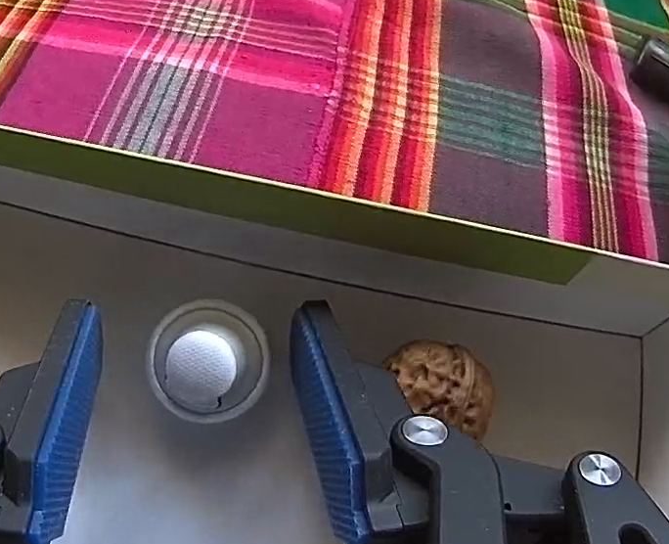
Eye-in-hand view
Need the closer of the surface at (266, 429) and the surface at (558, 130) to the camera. The surface at (266, 429).
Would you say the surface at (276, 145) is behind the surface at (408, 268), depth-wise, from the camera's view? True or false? True.
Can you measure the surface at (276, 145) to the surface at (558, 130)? Approximately 91 mm.
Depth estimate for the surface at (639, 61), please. Approximately 195 mm.
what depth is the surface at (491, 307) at Approximately 140 mm.
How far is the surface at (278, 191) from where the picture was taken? Approximately 116 mm.
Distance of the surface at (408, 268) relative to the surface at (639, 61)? Approximately 139 mm.
